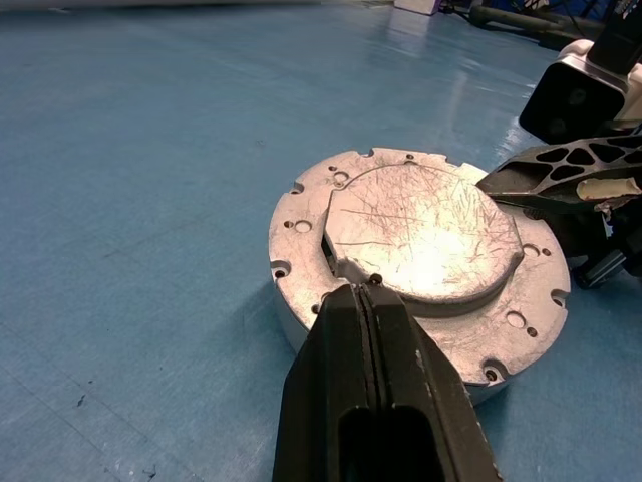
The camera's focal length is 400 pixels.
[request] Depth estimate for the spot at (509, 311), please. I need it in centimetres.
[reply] I'd say 10.9 centimetres.
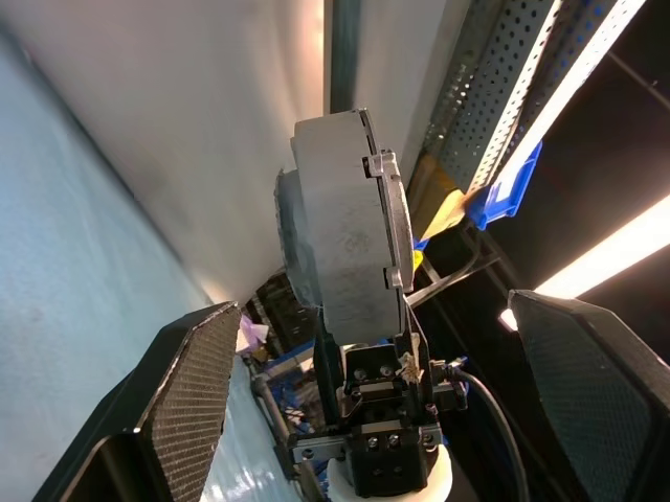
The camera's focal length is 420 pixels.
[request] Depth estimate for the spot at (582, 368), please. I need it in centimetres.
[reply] I'd say 7.6 centimetres.
